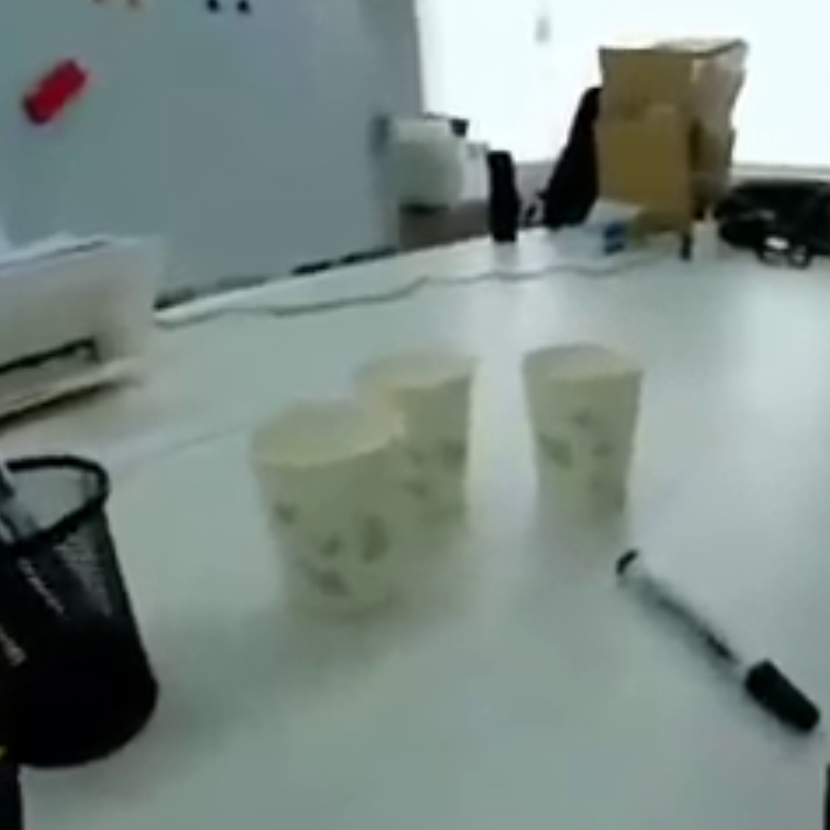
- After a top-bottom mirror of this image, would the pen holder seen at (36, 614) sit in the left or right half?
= left
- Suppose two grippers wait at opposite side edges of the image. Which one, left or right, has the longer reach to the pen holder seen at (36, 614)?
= right
